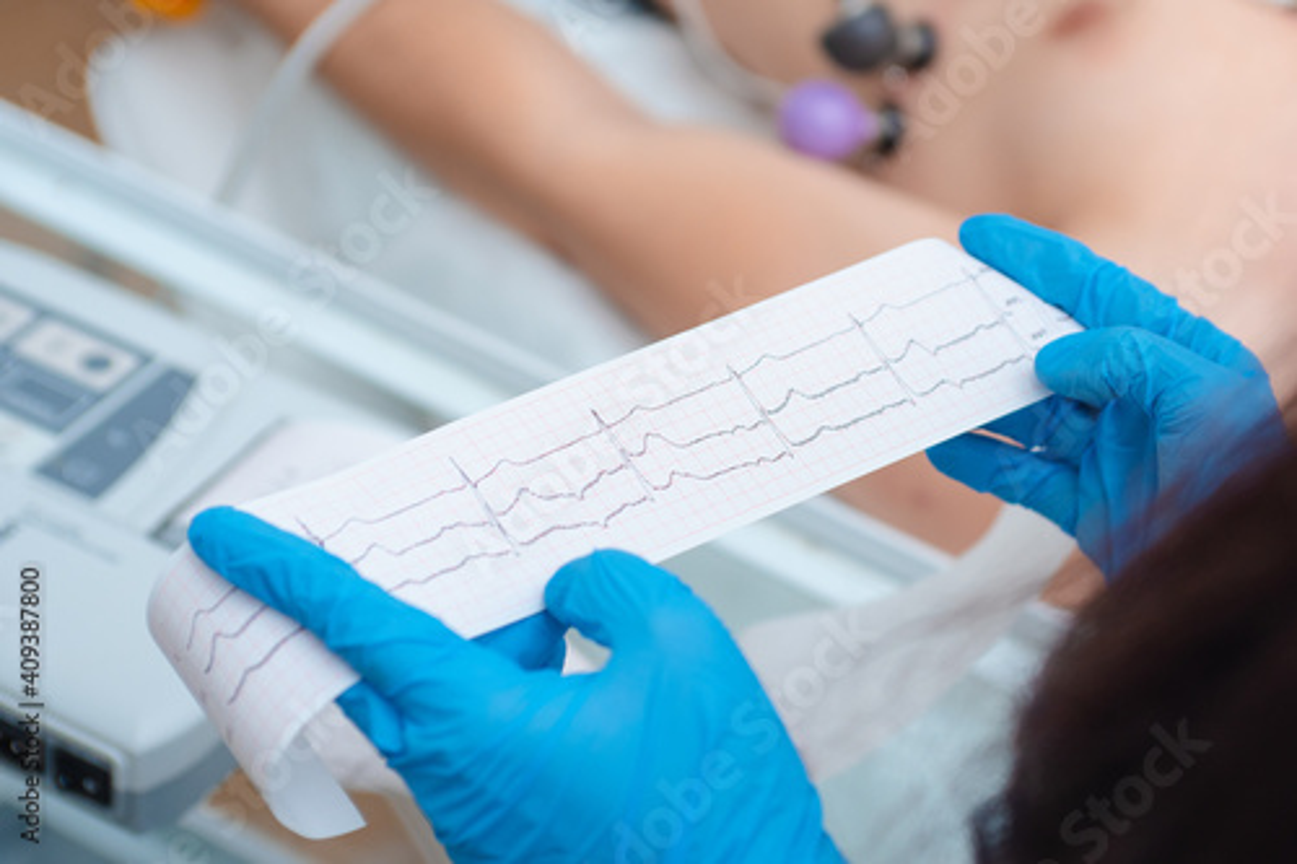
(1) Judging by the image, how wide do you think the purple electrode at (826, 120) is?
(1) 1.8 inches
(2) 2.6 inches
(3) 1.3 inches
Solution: 3
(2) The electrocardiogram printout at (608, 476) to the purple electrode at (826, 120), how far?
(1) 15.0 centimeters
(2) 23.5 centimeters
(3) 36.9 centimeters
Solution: 3
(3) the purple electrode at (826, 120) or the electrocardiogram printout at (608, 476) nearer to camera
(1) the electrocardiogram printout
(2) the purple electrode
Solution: 1
